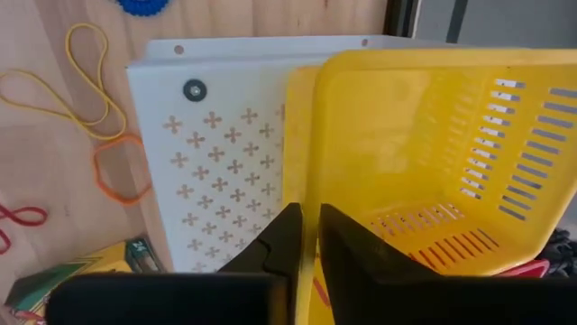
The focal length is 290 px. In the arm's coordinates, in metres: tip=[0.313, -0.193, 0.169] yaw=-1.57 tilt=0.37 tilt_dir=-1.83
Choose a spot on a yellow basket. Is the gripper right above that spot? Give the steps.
Yellow basket: at (433, 153)
Where the gripper would land: (280, 170)
Error right in the picture ≈ 0.109 m
Error up in the picture ≈ -0.013 m, ignoring height (the point only appears above the landing spot because of the viewpoint)
Picture right, in the arm's axes = (cos(yaw), sin(yaw)) = (cos(-1.57), sin(-1.57)) = (0.001, -1.000)
Picture up, in the arm's axes = (-sin(yaw), cos(yaw)) = (1.000, 0.001)
Move = error right * picture right + error up * picture up = 0.109 * (0.001, -1.000) + (-0.013) * (1.000, 0.001) = (-0.013, -0.109) m
New position = tip + move = (0.313, -0.193) + (-0.013, -0.109) = (0.300, -0.302) m
Distance to move = sqrt((-0.013)^2 + (-0.109)^2) = 0.110 m
Lined up (within 0.02 m)? 0.110 >= 0.02, so no
